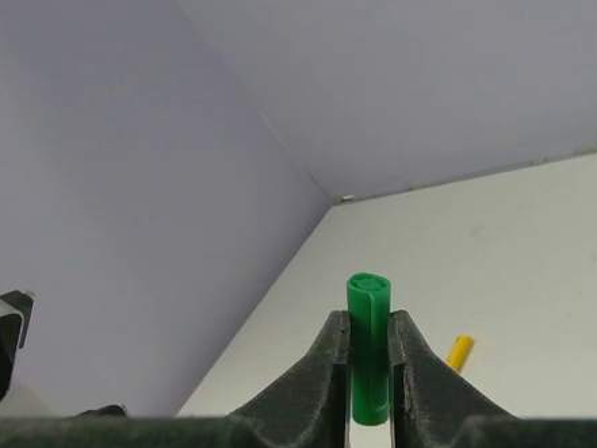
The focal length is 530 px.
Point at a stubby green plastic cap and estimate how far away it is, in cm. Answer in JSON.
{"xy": [368, 293], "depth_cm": 13.7}
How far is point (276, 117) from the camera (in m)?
0.913
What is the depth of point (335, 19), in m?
0.707
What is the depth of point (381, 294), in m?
0.139
